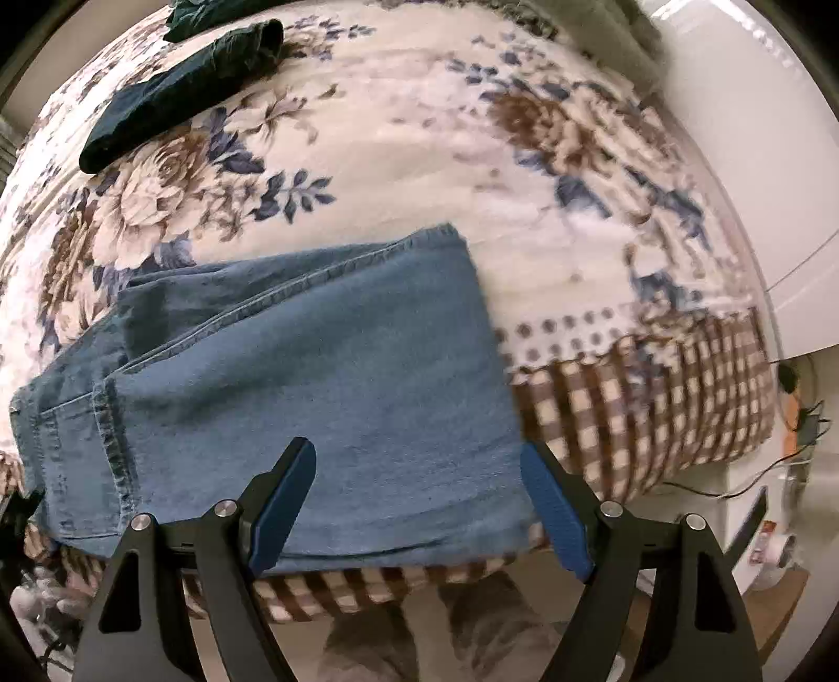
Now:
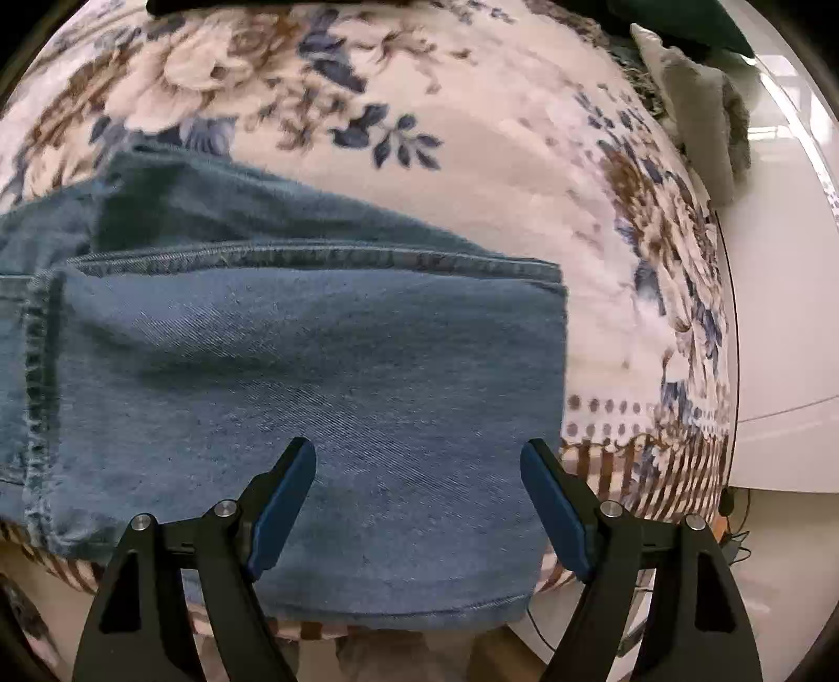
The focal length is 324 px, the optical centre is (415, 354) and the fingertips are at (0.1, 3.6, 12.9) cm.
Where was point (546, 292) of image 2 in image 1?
[440, 252]
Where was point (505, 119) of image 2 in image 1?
[380, 128]
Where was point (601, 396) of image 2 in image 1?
[555, 316]
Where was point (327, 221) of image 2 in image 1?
[264, 278]
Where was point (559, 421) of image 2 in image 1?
[501, 351]
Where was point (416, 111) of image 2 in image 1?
[305, 164]
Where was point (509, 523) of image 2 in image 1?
[468, 453]
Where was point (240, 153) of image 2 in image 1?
[199, 257]
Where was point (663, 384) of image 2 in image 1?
[634, 280]
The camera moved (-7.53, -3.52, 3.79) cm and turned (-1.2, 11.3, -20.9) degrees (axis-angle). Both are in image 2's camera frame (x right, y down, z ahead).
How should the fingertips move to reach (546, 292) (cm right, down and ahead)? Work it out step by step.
Same point in image 1: (440, 252)
Lens distortion: small
With the camera's turn undone = (440, 252) rotated by (1.2, -11.3, 20.9) degrees = (413, 249)
Disparity in x = 413 − 546 = -133 px
Pixels from centre = 413 − 415 = -2 px
Depth = (focal length × move right − pixels from centre × move ahead) ÷ disparity = (324 × (-7.53) − (-2) × 3.79) ÷ (-133) = (-2439.72 − (-7.58)) ÷ (-133) = -2432.14 ÷ (-133) = 18.3 cm
Right of the camera ≈ 7.9 cm
Down from the camera ≈ -3.7 cm
From the fingertips = (right, down, depth) − fingertips = (7.9, -3.7, 18.3) − (0.1, 3.6, 12.9) = (7.8, -7.3, 5.4) cm
Would the fingertips close on that exact spot? no
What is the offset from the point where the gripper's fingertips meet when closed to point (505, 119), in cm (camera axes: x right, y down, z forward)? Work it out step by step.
Same point in image 1: (380, 128)
Lens distortion: too large to triangulate
Depth by eye ≈ 20.5 cm
Right of the camera ≈ 7.3 cm
Down from the camera ≈ -19.1 cm
From the fingertips = (right, down, depth) − fingertips = (7.3, -19.1, 20.5) − (0.1, 3.6, 12.9) = (7.2, -22.7, 7.6) cm
Would the fingertips close on that exact spot? no
